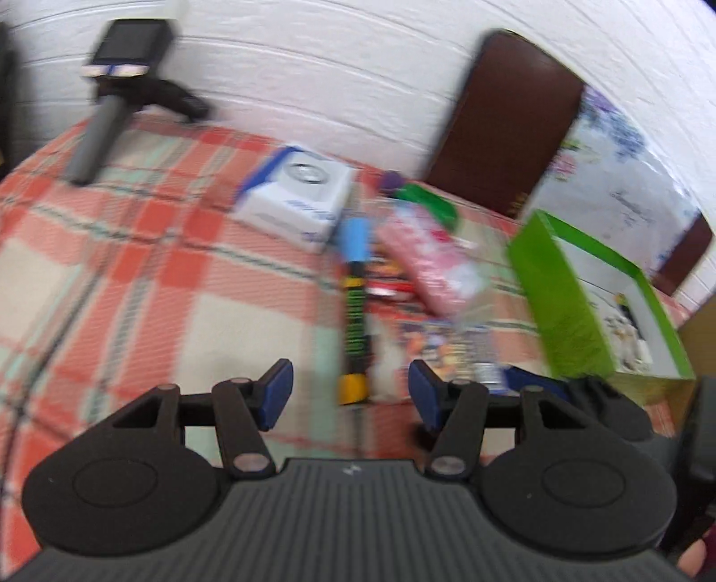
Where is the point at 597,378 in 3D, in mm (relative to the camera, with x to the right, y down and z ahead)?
(179, 63, 188)

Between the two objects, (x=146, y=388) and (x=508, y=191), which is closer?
(x=146, y=388)

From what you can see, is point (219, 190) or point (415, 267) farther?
point (219, 190)

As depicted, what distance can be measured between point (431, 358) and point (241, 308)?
12.4 cm

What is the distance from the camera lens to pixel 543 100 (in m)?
0.330

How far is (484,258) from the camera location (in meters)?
0.343

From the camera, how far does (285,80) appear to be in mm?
346

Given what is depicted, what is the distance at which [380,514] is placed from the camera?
0.047m

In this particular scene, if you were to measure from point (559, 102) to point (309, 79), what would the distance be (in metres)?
0.326

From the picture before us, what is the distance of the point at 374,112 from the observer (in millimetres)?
379

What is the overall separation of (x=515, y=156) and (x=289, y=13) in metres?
0.342

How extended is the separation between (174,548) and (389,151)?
45.2 centimetres

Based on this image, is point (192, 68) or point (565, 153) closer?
point (192, 68)

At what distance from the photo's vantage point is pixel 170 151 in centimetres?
29.2

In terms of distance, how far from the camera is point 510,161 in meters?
0.398

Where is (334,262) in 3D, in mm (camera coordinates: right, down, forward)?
(-13, -22, 262)

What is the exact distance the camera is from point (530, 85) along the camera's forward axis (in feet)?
1.050

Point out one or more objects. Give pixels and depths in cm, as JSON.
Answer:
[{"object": "floral pouch", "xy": [627, 334], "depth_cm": 26.1}, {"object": "blue-handled screwdriver", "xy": [355, 286], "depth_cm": 21.9}]
